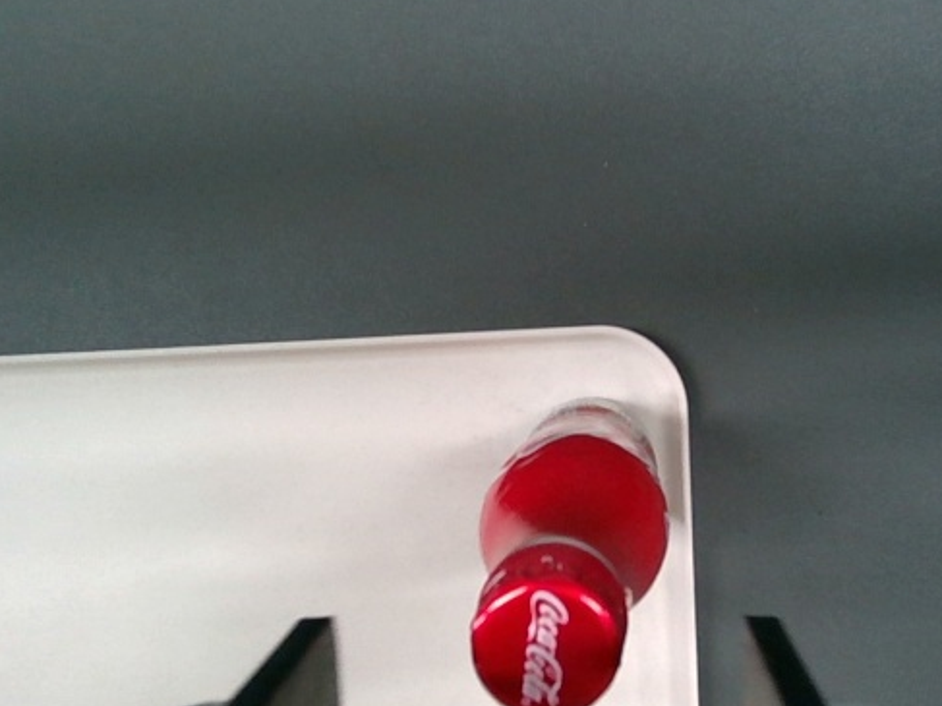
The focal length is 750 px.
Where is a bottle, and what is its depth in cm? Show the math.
Pixel: (575, 507)
Opposite edges: (482, 552), (659, 565)
Apparent size = √((659 − 482)² + (565 − 552)²) = 177 px
True size ≈ 4.7 cm
Depth = focal length × true size / apparent size = 750 × 4.7 / 177 = 19.9 cm
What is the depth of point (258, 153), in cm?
30.4
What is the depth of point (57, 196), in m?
0.307
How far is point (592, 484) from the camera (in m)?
0.190
